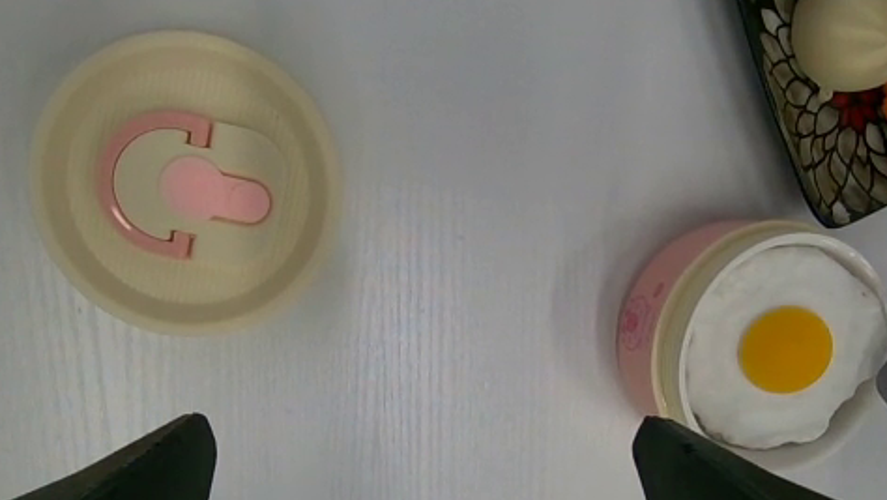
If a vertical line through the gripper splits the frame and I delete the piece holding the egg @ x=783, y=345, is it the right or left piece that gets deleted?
right
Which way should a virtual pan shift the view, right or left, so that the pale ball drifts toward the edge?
left
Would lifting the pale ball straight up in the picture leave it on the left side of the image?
no
